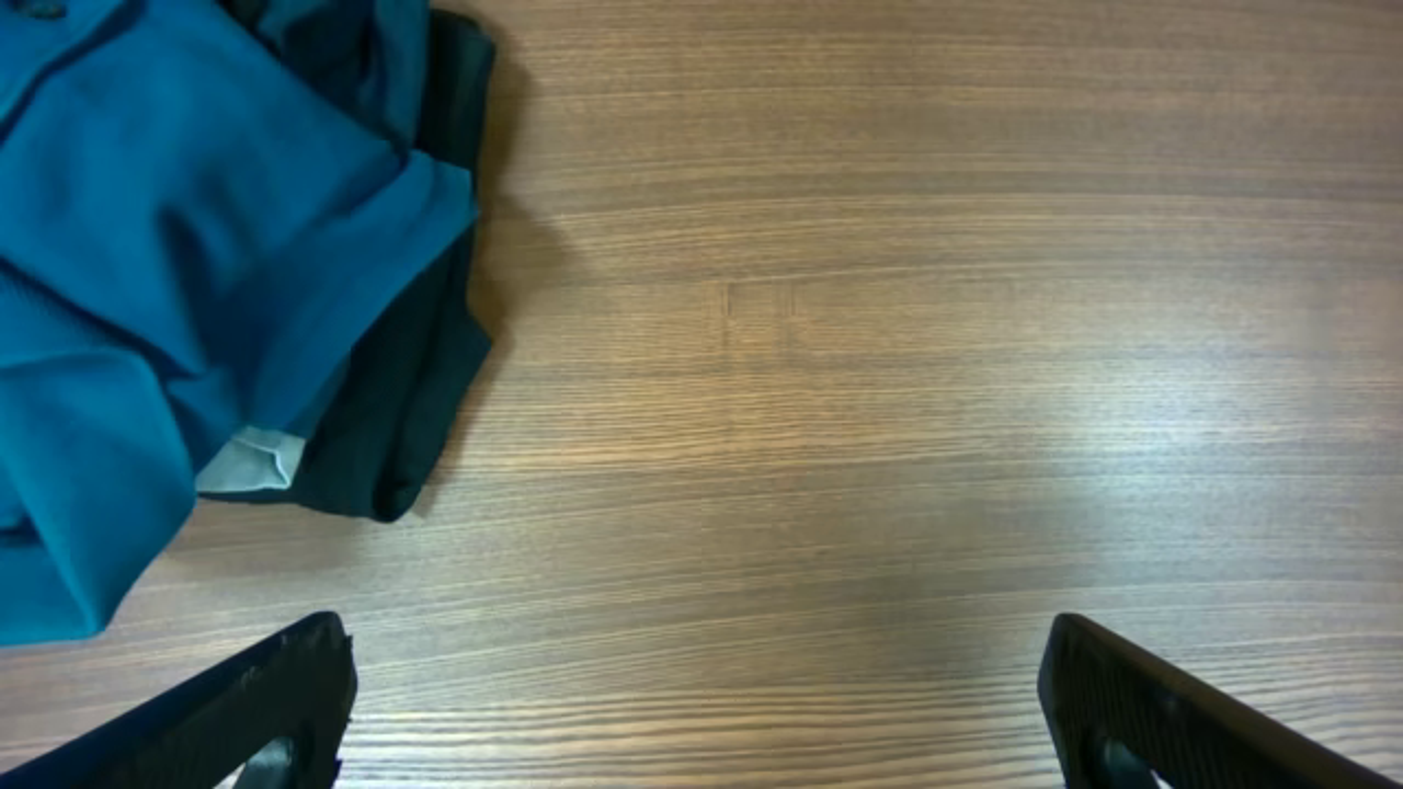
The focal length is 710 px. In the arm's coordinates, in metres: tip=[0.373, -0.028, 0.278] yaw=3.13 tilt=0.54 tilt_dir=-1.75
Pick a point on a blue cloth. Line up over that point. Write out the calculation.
Blue cloth: at (226, 220)
Going straight down, the gripper lands at: (646, 498)
Gap right in the image ≈ -0.140 m
Gap up in the image ≈ 0.098 m
Image right, in the arm's axes = (cos(yaw), sin(yaw)) = (cos(3.13), sin(3.13)) = (-1.000, 0.012)
Image up, in the arm's axes = (-sin(yaw), cos(yaw)) = (-0.012, -1.000)
Move = gap right × image right + gap up × image up = -0.140 × (-1.000, 0.012) + 0.098 × (-0.012, -1.000) = (0.139, -0.100) m
Goal = tip + move = (0.373, -0.028) + (0.139, -0.100) = (0.512, -0.128) m
Length of the move = √(0.139² + (-0.100)²) = 0.171 m
Already lined up (within 0.02 m)? 0.171 ≥ 0.02, so no
